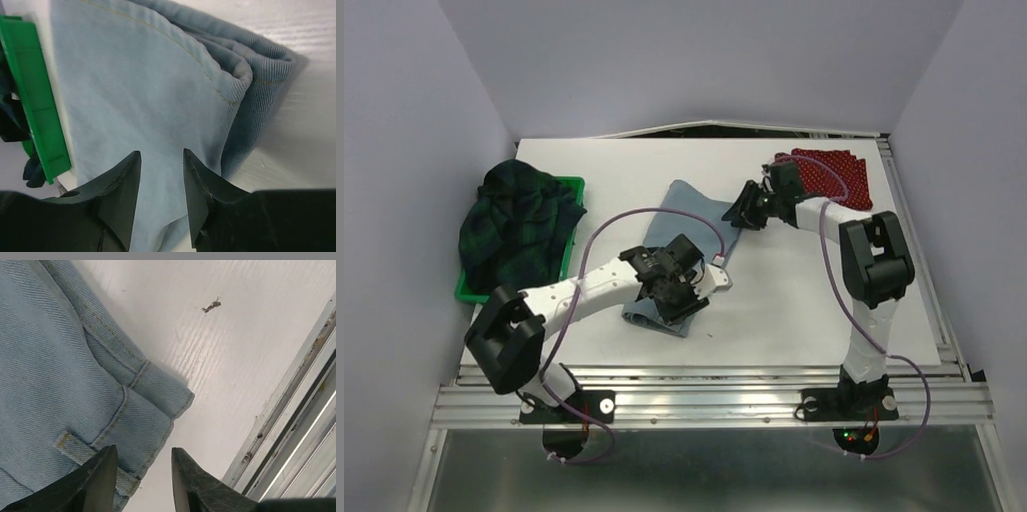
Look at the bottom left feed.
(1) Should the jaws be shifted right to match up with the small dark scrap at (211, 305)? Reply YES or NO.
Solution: YES
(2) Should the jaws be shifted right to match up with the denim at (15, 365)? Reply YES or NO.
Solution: NO
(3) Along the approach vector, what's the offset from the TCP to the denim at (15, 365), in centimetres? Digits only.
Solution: 6.2
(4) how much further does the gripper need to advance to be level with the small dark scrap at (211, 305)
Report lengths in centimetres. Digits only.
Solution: 8.9
